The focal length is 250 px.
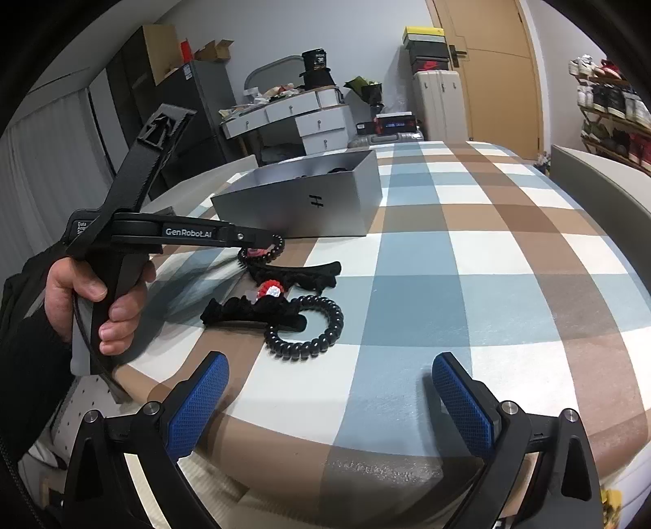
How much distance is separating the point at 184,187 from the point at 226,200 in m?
0.506

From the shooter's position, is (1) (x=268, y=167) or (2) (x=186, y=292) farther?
(1) (x=268, y=167)

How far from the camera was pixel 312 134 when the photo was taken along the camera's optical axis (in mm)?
1555

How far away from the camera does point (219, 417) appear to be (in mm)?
119

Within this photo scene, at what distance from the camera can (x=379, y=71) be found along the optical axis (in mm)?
1466

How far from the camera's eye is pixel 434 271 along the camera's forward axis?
0.175 meters

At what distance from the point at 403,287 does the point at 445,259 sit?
0.151 feet

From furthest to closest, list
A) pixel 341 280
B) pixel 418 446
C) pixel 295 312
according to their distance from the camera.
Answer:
pixel 341 280 → pixel 295 312 → pixel 418 446

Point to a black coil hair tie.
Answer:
[309, 328]

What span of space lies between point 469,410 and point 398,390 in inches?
1.88

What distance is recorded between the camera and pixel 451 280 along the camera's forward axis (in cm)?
16.3

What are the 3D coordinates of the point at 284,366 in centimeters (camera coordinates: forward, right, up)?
(14.2, -2.9, -5.1)

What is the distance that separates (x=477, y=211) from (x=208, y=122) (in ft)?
6.974

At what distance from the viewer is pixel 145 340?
18.9 cm

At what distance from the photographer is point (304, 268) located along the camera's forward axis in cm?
19.8

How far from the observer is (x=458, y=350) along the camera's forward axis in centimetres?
12.2

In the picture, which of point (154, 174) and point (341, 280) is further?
point (341, 280)

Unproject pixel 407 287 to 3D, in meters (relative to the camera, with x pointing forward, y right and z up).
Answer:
(0.169, 0.052, -0.004)
